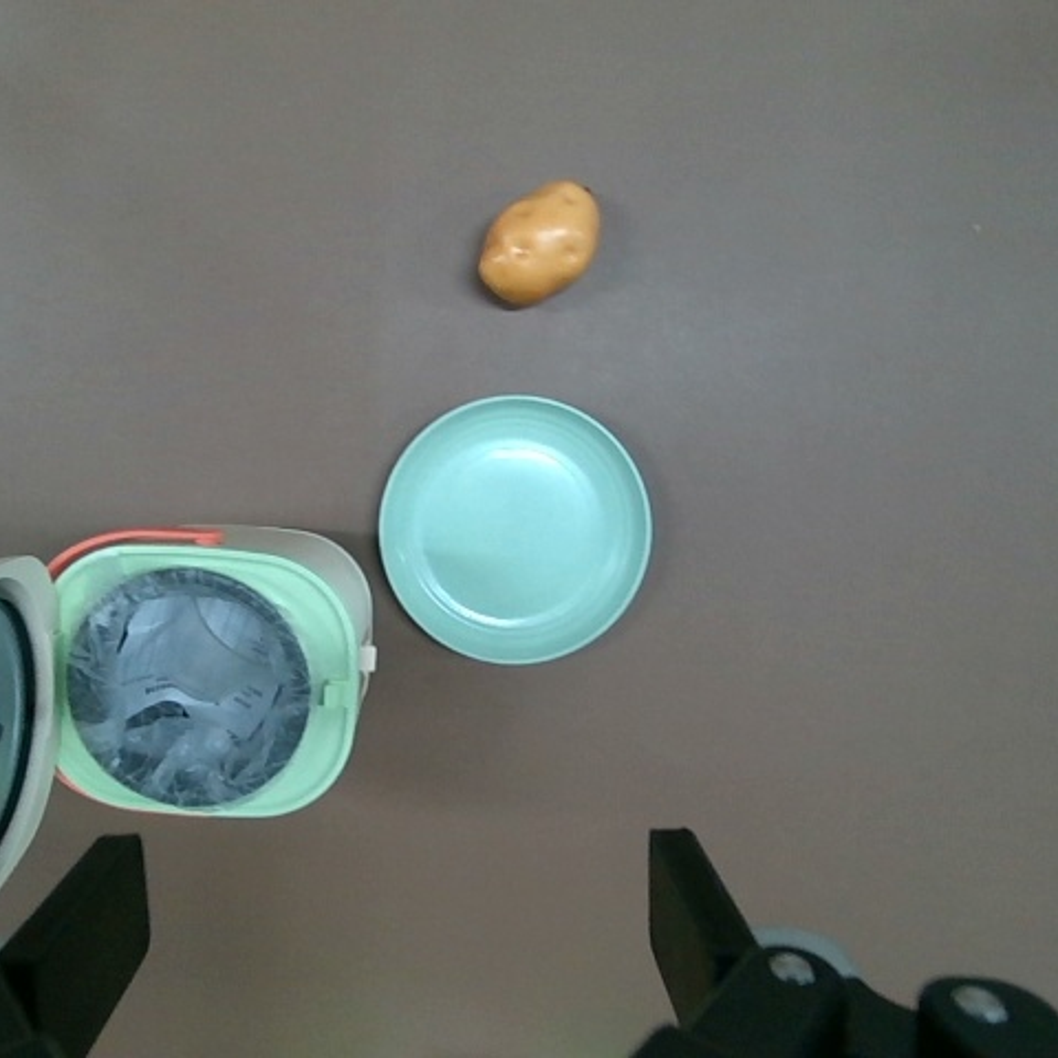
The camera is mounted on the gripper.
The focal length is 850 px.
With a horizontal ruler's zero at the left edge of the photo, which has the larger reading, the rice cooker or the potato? the potato
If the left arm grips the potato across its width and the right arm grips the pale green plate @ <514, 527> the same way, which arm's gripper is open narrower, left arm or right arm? left arm
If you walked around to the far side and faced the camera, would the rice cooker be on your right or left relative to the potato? right
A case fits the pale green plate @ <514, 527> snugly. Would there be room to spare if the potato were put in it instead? yes
